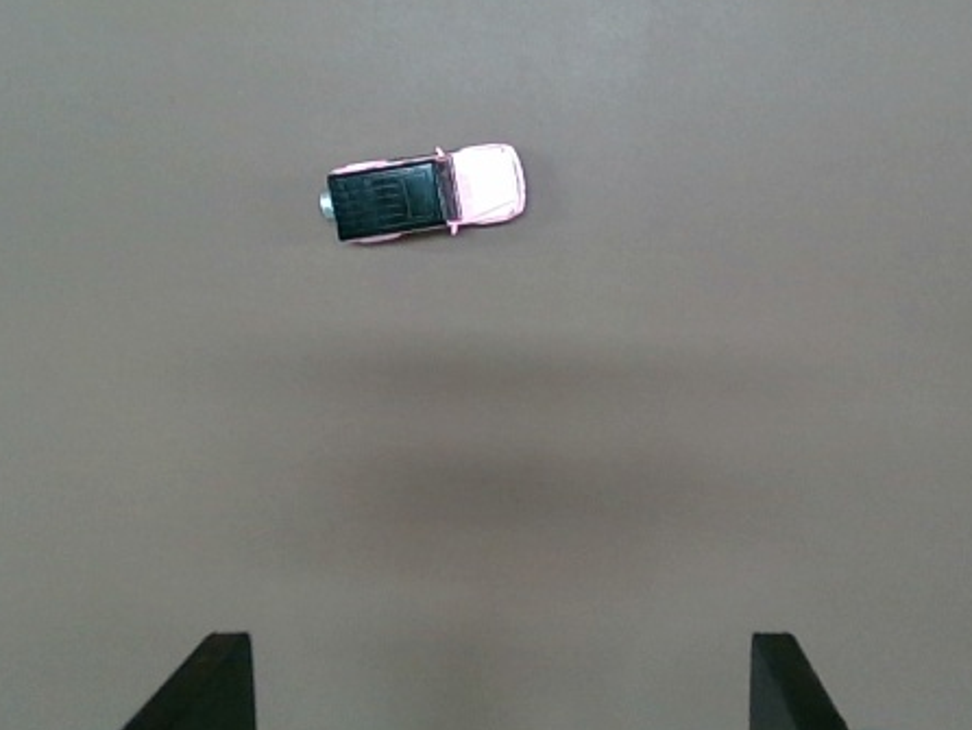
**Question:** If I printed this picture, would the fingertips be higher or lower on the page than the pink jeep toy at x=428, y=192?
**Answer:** Lower.

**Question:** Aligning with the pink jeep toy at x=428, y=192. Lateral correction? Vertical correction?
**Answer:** Left 7.4 cm, up 11.7 cm.

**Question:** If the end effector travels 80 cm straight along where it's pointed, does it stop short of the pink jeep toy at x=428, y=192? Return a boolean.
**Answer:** False

